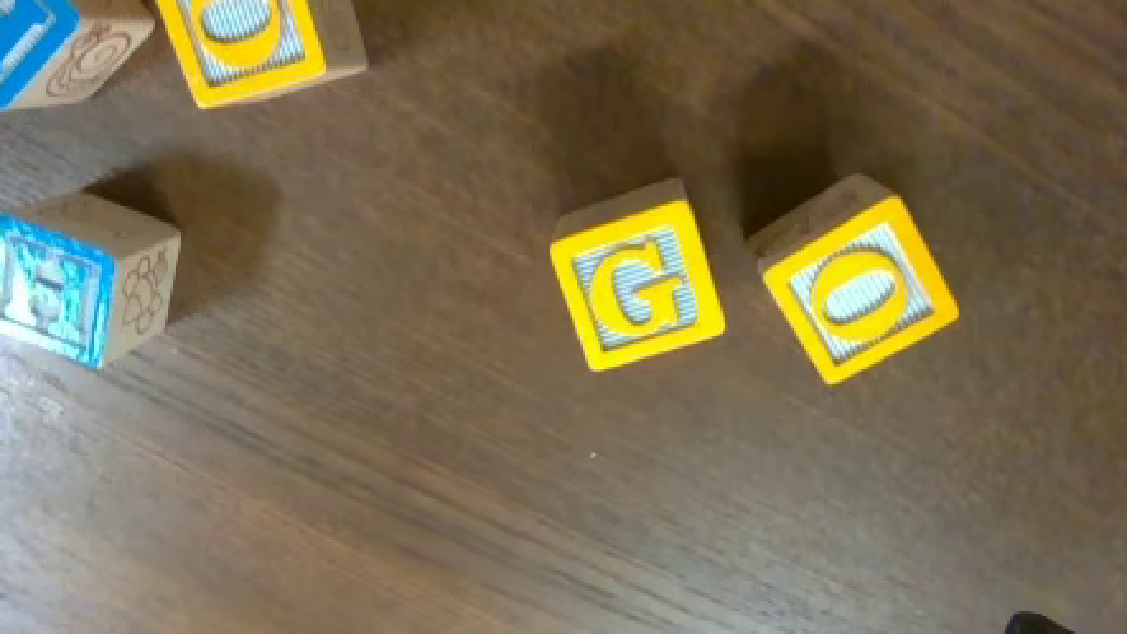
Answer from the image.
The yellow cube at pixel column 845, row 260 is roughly 29 mm across.
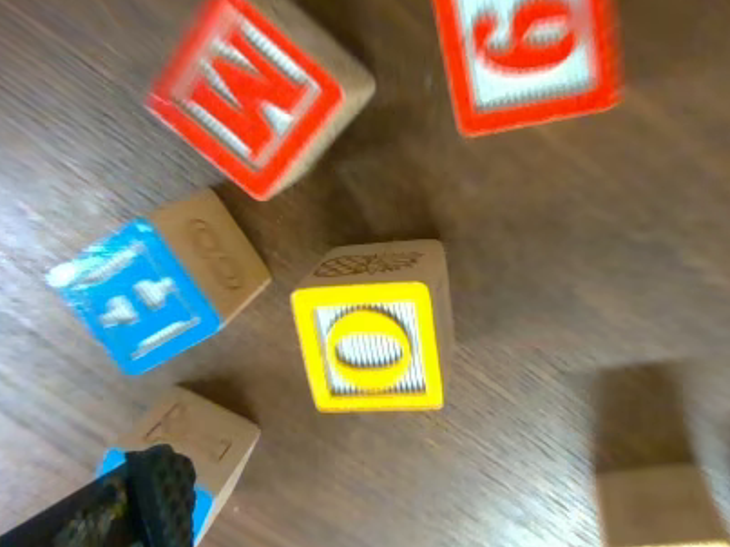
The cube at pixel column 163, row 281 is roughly 29 mm across.
